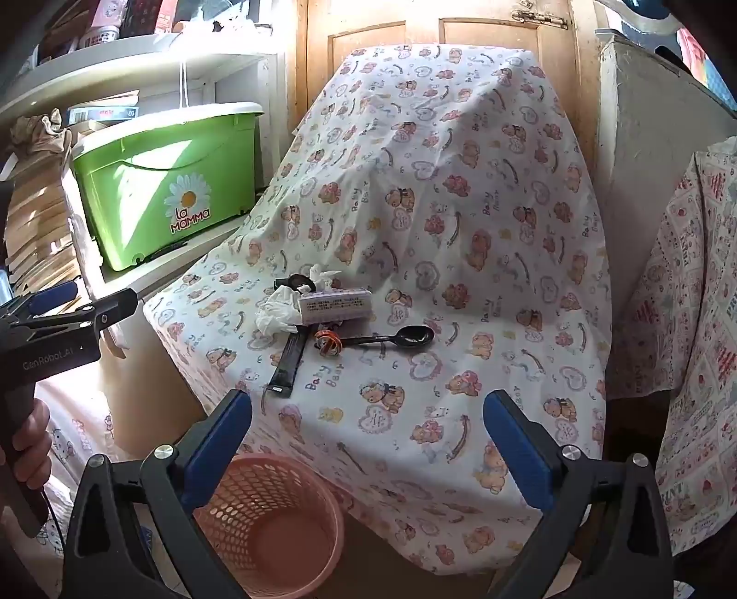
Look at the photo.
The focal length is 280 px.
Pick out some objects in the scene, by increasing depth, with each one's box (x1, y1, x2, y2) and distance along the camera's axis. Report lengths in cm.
- black spoon: [341, 325, 435, 348]; 27.6 cm
- small white box: [298, 288, 372, 325]; 27.7 cm
- crumpled white tissue: [255, 285, 302, 336]; 29.8 cm
- crumpled white tissue: [309, 264, 341, 291]; 34.5 cm

